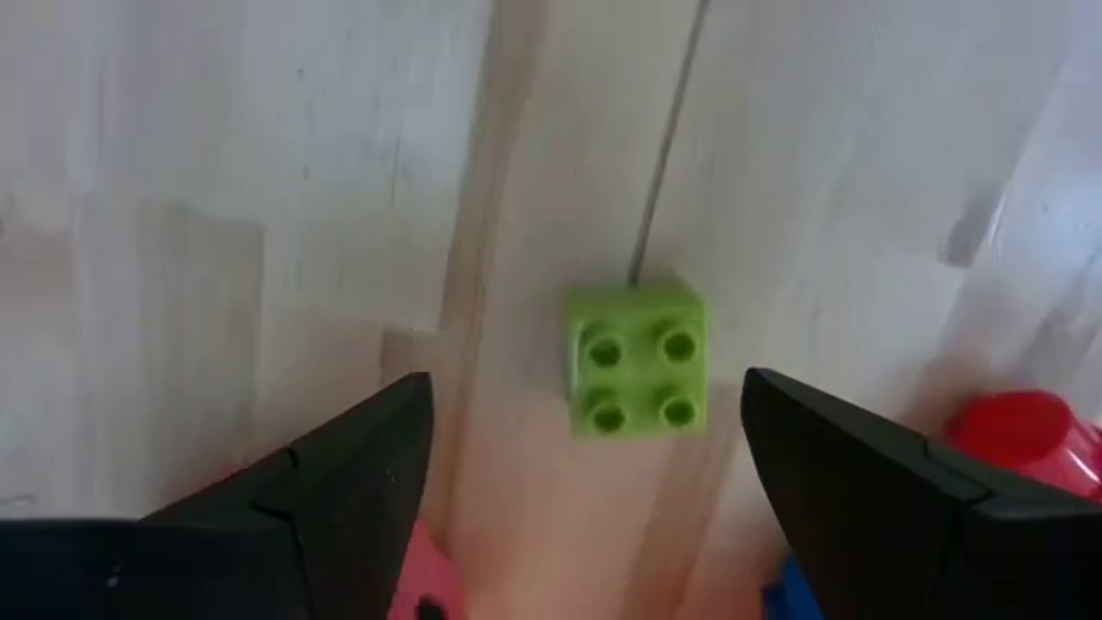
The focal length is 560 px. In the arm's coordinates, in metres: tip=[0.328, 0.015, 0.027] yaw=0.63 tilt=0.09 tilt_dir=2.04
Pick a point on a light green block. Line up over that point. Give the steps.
Light green block: at (637, 359)
Going straight down, the gripper lands at: (593, 368)
Offset right in the image ≈ 0.010 m
Offset up in the image ≈ 0.002 m
Image right, in the arm's axes = (cos(yaw), sin(yaw)) = (cos(0.63), sin(0.63)) = (0.808, 0.589)
Image up, in the arm's axes = (-sin(yaw), cos(yaw)) = (-0.589, 0.808)
Move = offset right × image right + offset up × image up = 0.010 × (0.808, 0.589) + 0.002 × (-0.589, 0.808) = (0.007, 0.008) m
Target = tip + move = (0.328, 0.015) + (0.007, 0.008) = (0.335, 0.023) m
Length of the move = √(0.007² + 0.008²) = 0.011 m
Lined up already (within 0.02 m)? 0.011 < 0.02, so yes
